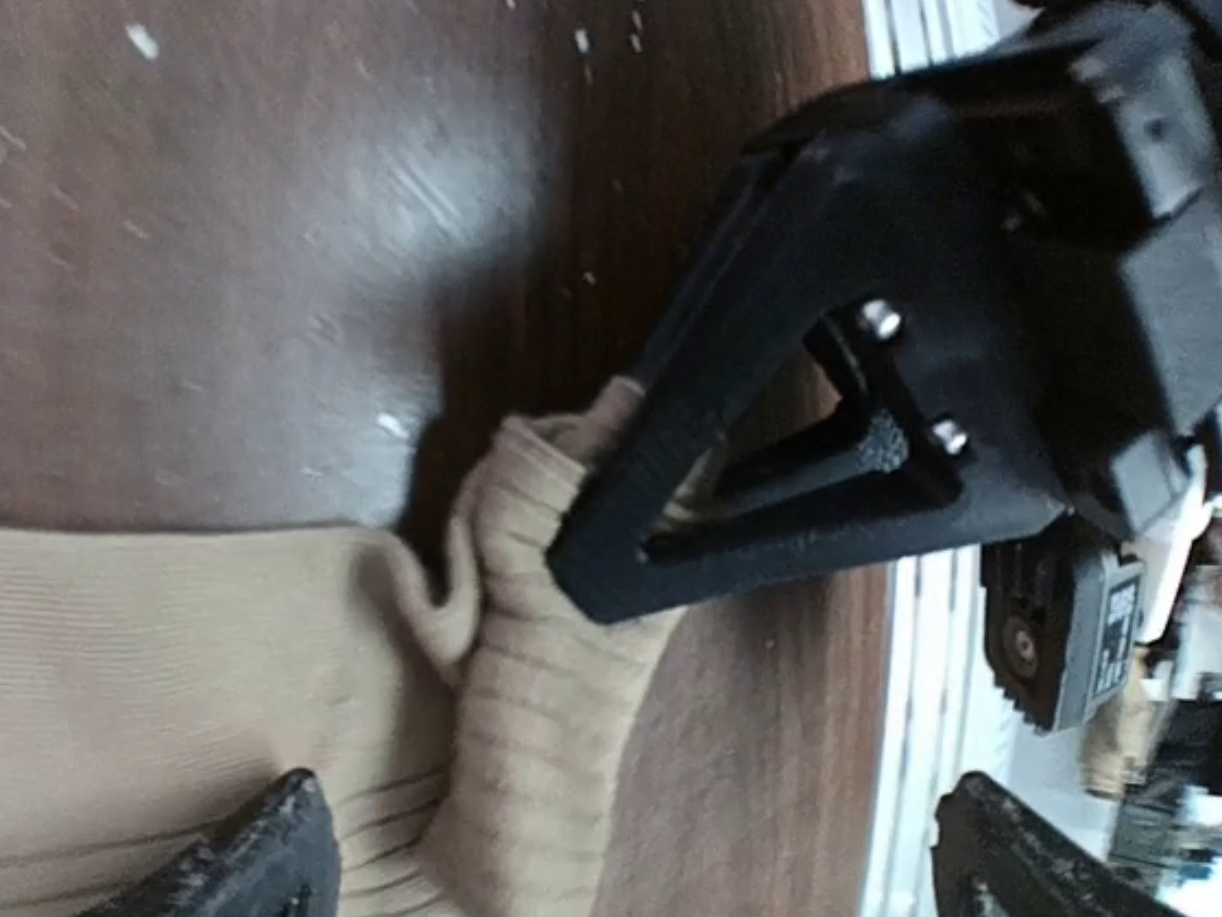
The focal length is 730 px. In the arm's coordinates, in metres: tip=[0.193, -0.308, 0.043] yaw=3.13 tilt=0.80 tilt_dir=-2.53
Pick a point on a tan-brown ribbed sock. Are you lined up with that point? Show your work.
Tan-brown ribbed sock: pixel (114, 688)
Going straight down, the gripper lands at: (545, 768)
Offset right in the picture: about -0.064 m
Offset up in the picture: about 0.019 m
Picture right, in the arm's axes = (cos(yaw), sin(yaw)) = (cos(3.13), sin(3.13)) = (-1.000, 0.012)
Picture up, in the arm's axes = (-sin(yaw), cos(yaw)) = (-0.012, -1.000)
Move = offset right * picture right + offset up * picture up = -0.064 * (-1.000, 0.012) + 0.019 * (-0.012, -1.000) = (0.064, -0.020) m
New position = tip + move = (0.193, -0.308) + (0.064, -0.020) = (0.257, -0.328) m
Distance to move = sqrt(0.064^2 + (-0.020)^2) = 0.067 m
Lined up (within 0.02 m)? 0.067 >= 0.02, so no
